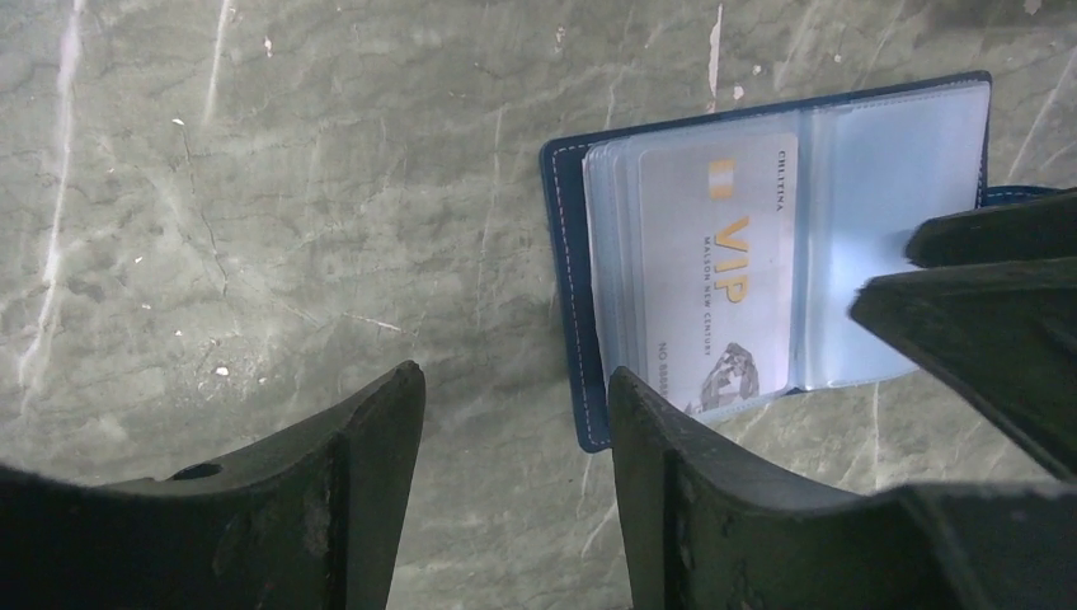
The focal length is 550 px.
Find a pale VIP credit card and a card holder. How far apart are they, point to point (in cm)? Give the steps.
Pale VIP credit card: pixel (719, 184), depth ~ 16.1 cm
Card holder: pixel (892, 164), depth ~ 17.2 cm
Difference across the image ~ 6.0 cm
Depth difference = 17.2 - 16.1 = 1.1 cm
Distance = sqrt(difference across the image**2 + depth difference**2) = sqrt(6.0**2 + 1.1**2) = 6.1 cm
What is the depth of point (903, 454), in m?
0.230
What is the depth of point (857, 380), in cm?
19.2
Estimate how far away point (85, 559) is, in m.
0.042
